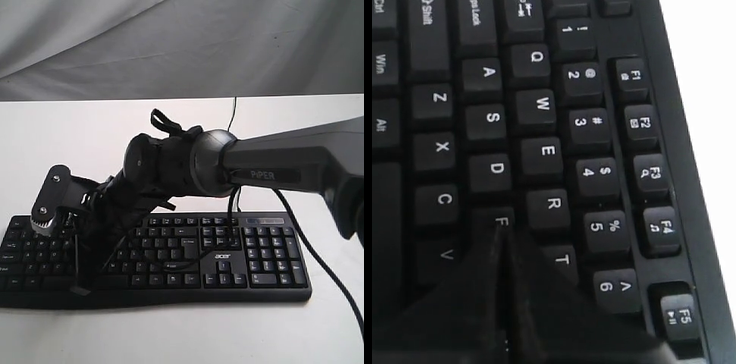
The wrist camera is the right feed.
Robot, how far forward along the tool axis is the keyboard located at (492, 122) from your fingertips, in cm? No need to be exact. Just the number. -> 3
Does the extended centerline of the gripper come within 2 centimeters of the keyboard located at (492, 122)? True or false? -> false
